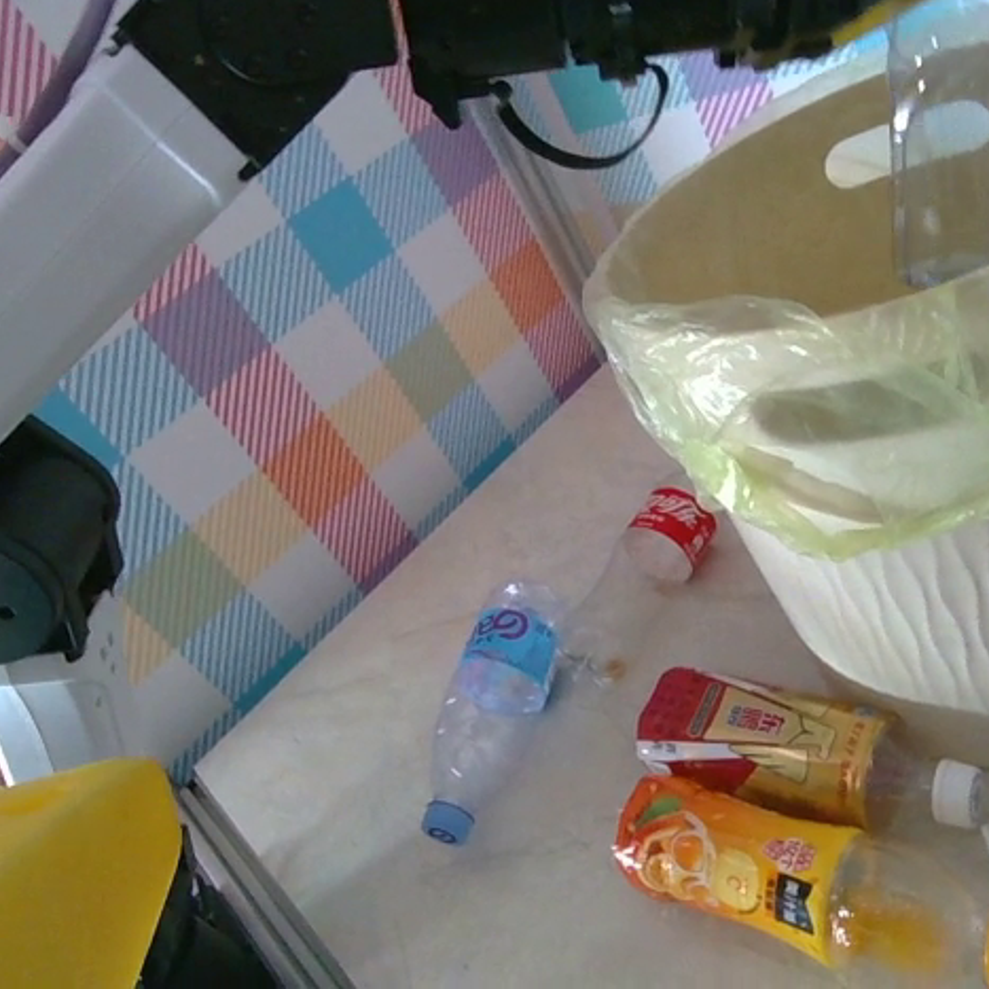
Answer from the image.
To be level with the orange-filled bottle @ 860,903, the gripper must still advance 19.1cm.
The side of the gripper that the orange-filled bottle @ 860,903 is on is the right.
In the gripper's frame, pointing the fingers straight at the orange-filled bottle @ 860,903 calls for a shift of 13.0cm right and 27.2cm down.
